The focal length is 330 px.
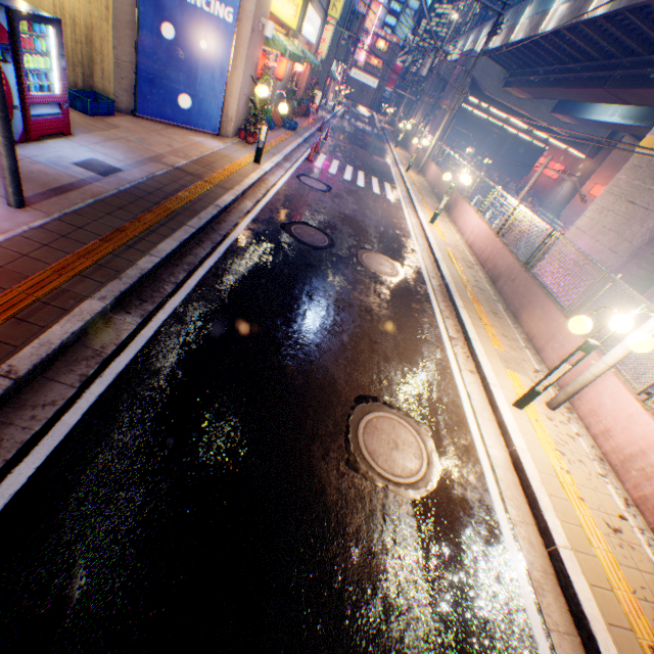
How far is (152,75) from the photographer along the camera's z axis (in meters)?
9.48

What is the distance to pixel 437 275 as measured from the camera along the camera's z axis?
1012cm

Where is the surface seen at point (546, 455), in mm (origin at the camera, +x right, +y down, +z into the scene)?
(3503, 2050, 5227)

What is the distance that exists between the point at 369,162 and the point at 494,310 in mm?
15712

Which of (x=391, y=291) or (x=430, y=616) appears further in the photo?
(x=391, y=291)

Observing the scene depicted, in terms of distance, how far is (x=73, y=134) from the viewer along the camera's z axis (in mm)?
7547

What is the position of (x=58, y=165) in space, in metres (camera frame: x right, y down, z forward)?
(-5.18, -3.12, 6.31)

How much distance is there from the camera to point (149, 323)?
450 cm

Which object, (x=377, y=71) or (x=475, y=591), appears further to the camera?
(x=377, y=71)

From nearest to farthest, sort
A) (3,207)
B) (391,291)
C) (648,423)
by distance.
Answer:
1. (3,207)
2. (648,423)
3. (391,291)

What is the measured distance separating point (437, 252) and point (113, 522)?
10986 millimetres

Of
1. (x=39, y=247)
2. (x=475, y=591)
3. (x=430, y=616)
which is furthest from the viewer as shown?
(x=39, y=247)

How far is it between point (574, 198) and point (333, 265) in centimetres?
4040

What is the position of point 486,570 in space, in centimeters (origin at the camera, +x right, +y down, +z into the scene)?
(179, 273, 366)

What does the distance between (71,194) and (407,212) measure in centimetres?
1262

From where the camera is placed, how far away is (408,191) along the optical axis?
17875 millimetres

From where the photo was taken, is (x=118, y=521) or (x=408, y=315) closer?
(x=118, y=521)

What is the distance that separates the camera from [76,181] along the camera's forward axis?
240 inches

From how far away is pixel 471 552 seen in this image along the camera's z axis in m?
3.75

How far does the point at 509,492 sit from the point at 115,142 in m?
11.0

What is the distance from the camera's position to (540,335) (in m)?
8.02

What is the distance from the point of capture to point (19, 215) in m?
4.85

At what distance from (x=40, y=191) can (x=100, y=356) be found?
147 inches
